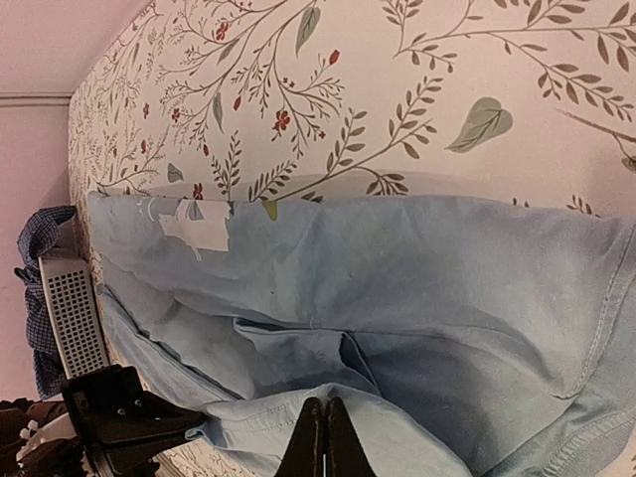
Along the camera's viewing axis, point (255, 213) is 19 cm out.
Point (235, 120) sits 22 cm from the camera.
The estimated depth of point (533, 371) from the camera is 11 cm.
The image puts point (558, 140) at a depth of 11 cm.
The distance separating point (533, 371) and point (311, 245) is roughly 12 cm.
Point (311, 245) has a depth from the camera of 17 cm.
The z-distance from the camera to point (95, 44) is 41 cm.
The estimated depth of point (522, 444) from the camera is 12 cm.
